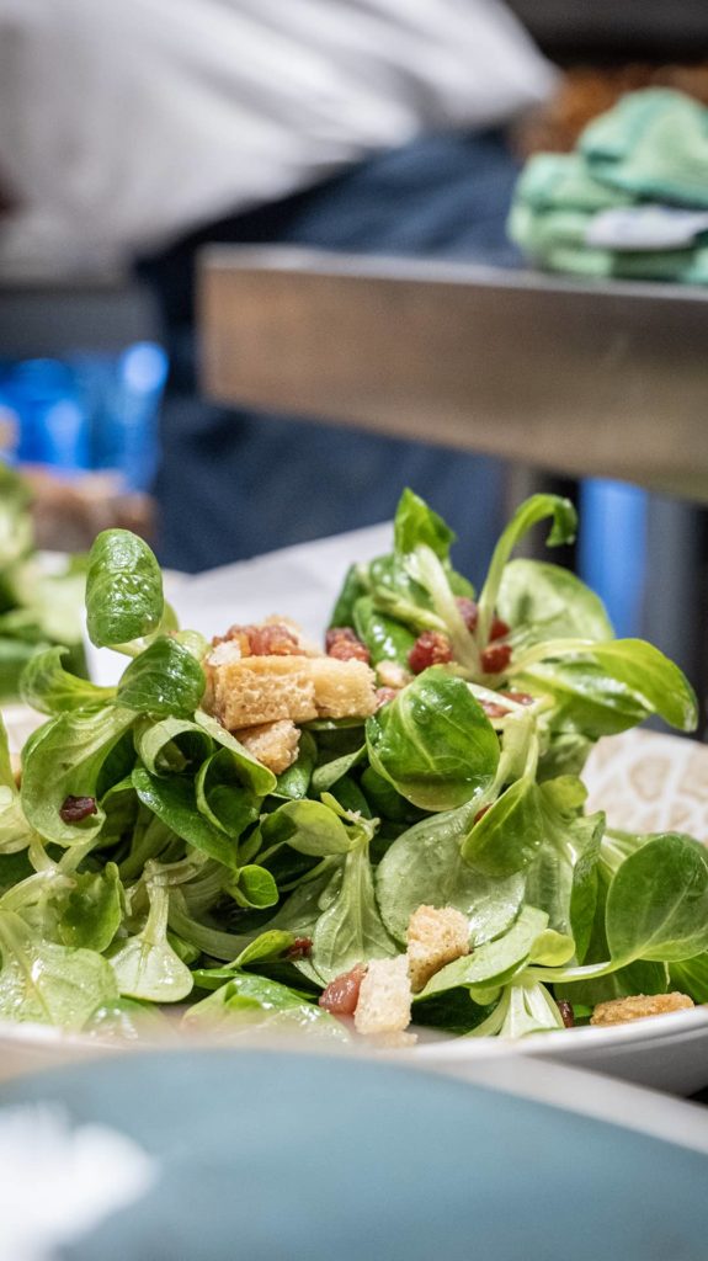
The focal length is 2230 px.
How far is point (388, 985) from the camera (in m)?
0.346
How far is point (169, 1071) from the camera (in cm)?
24.6
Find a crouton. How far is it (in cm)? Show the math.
Pixel: (262, 691)
Edges: (211, 693), (314, 688)
Span in pixels = √((314 − 211)² + (693 − 688)²) = 103 px
True span ≈ 1.7 cm
Depth = focal length × true span ÷ span in pixels = 2230 × 1.7 ÷ 103 = 36.8 cm
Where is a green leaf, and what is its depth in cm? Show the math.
Pixel: (567, 861)
Edges: (563, 776), (580, 962)
Span in pixels = √((580 − 563)² + (962 − 776)²) = 187 px
True span ≈ 3.2 cm
Depth = focal length × true span ÷ span in pixels = 2230 × 3.2 ÷ 187 = 38.2 cm
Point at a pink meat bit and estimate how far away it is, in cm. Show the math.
Pixel: (262, 639)
Edges: (214, 636), (298, 644)
Span in pixels = √((298 − 214)² + (644 − 636)²) = 84 px
True span ≈ 1.5 cm
Depth = focal length × true span ÷ span in pixels = 2230 × 1.5 ÷ 84 = 39.8 cm
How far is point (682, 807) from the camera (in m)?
0.438
